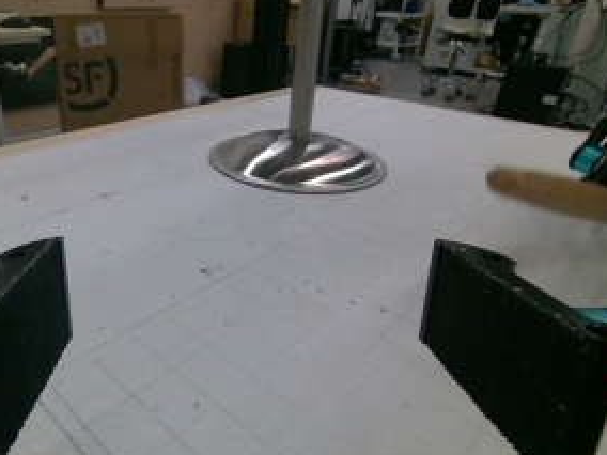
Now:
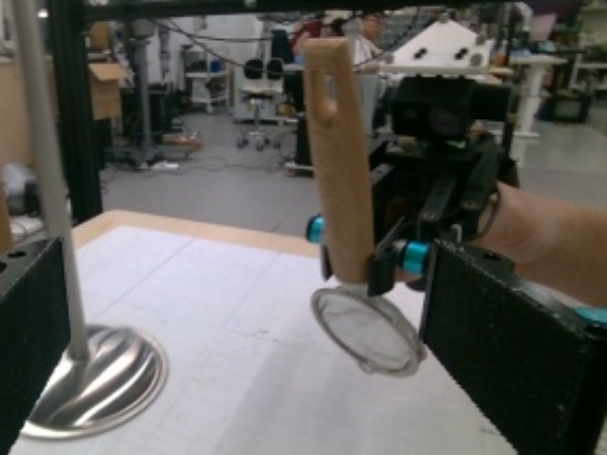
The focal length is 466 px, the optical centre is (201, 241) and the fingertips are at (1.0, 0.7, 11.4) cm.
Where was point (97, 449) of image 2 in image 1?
[318, 202]
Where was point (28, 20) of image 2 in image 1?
out of view
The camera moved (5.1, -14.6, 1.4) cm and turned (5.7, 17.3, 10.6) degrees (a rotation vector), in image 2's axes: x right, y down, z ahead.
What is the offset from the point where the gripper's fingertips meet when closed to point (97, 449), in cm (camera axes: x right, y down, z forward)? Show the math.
Same point in image 1: (318, 202)
Lens distortion: small
Without the rotation = (318, 202) rotated by (-5.7, -17.3, -10.6) degrees = (171, 242)
Parallax in y = 242 - 449 = -207 px
Pixels from centre = 242 - 241 = 1 px
Depth = (focal length × move down - pixels from centre × move ahead) / parallax = (466 × (-14.6) - 1 × 1.4) / (-207) = (-6803.6 - 1.4) / (-207) = -6805 / (-207) = 32.9 cm
Right of the camera ≈ -7.4 cm
Down from the camera ≈ 14.9 cm
Offset = (right, down, depth) - fingertips = (-7.4, 14.9, 32.9) - (1.0, 0.7, 11.4) = (-8.4, 14.2, 21.5) cm
Is that point where the fingertips would close? no
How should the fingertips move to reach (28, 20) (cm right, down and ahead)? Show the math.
Same point in image 1: out of view, so can't triangulate
Depth by eye ≈ 28.3 cm
Right of the camera ≈ -10.6 cm
Down from the camera ≈ -13.6 cm
Offset = (right, down, depth) - fingertips = (-10.6, -13.6, 28.3) - (1.0, 0.7, 11.4) = (-11.6, -14.3, 16.9) cm
Is that point where the fingertips would close? no
